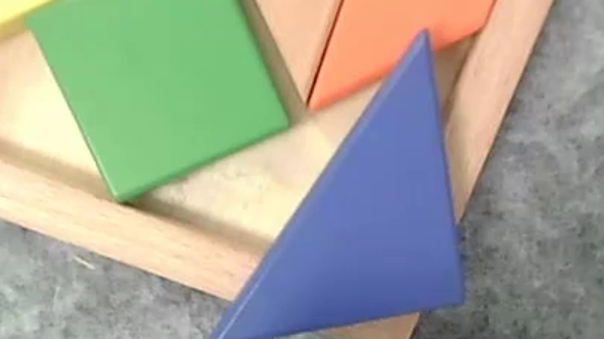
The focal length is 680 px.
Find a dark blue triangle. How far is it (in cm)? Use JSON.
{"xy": [367, 217], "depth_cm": 11.8}
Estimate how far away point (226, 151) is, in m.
0.12
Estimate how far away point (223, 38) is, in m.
0.12
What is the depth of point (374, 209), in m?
0.12
